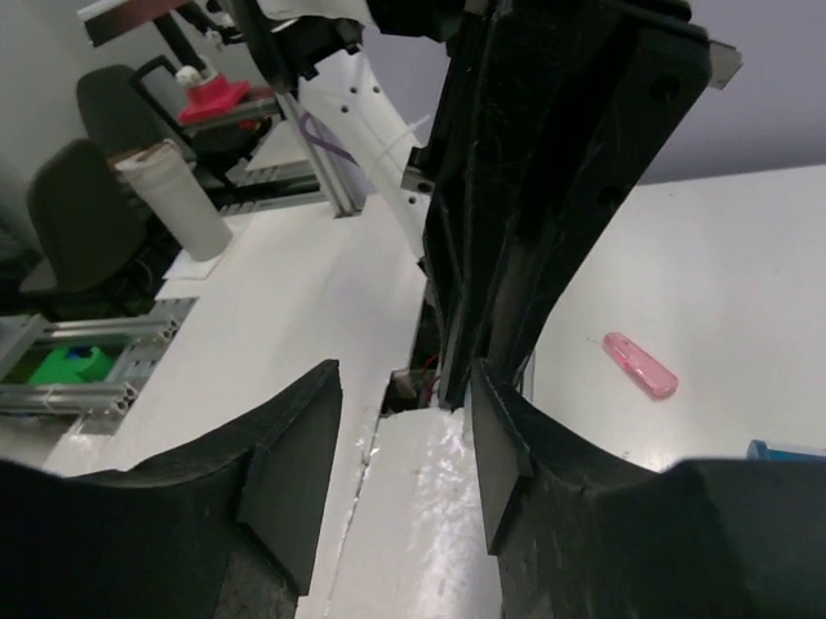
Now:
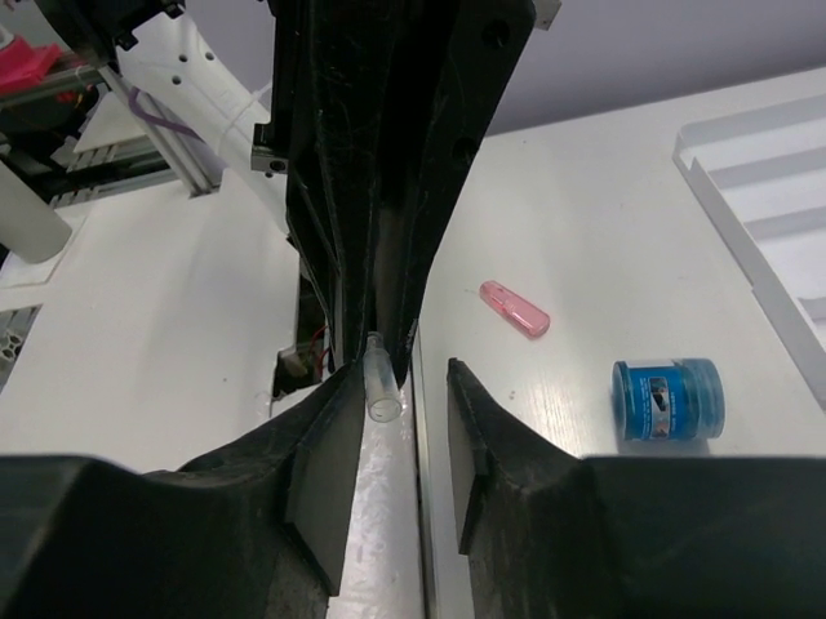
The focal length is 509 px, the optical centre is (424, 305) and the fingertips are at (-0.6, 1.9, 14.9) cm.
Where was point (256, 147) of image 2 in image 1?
[409, 168]
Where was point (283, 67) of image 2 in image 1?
[448, 100]
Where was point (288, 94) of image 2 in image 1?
[448, 123]
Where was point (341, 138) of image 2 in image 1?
[489, 170]
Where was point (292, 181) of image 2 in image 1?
[435, 203]
